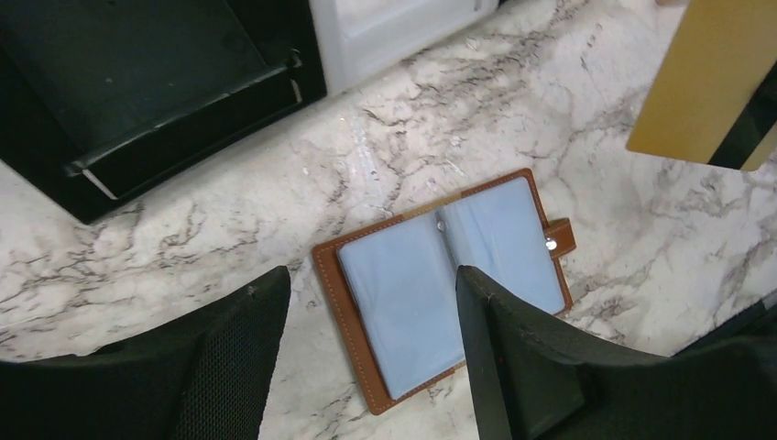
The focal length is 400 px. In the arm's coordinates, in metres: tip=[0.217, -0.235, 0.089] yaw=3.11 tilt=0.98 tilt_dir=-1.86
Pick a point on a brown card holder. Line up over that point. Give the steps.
Brown card holder: pixel (557, 228)
Where the gripper would land: (328, 266)
Offset right in the image ≈ 0.151 m
Offset up in the image ≈ 0.023 m
Image right, in the arm's axes = (cos(yaw), sin(yaw)) = (cos(3.11), sin(3.11)) = (-1.000, 0.032)
Image up, in the arm's axes = (-sin(yaw), cos(yaw)) = (-0.032, -1.000)
Move = offset right * image right + offset up * image up = 0.151 * (-1.000, 0.032) + 0.023 * (-0.032, -1.000) = (-0.152, -0.018) m
Target = tip + move = (0.217, -0.235) + (-0.152, -0.018) = (0.065, -0.253) m
Length of the move = sqrt((-0.152)^2 + (-0.018)^2) = 0.153 m
Lined up before the move (within 0.02 m)? 0.153 >= 0.02, so no
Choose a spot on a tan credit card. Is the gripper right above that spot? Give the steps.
Tan credit card: pixel (707, 116)
Where the gripper would land: (328, 266)
Offset right in the image ≈ 0.131 m
Offset up in the image ≈ 0.064 m
Image right, in the arm's axes = (cos(yaw), sin(yaw)) = (cos(3.11), sin(3.11)) = (-1.000, 0.032)
Image up, in the arm's axes = (-sin(yaw), cos(yaw)) = (-0.032, -1.000)
Move = offset right * image right + offset up * image up = 0.131 * (-1.000, 0.032) + 0.064 * (-0.032, -1.000) = (-0.133, -0.060) m
Target = tip + move = (0.217, -0.235) + (-0.133, -0.060) = (0.084, -0.295) m
Length of the move = sqrt((-0.133)^2 + (-0.060)^2) = 0.146 m
Lined up (within 0.02 m)? 0.146 >= 0.02, so no
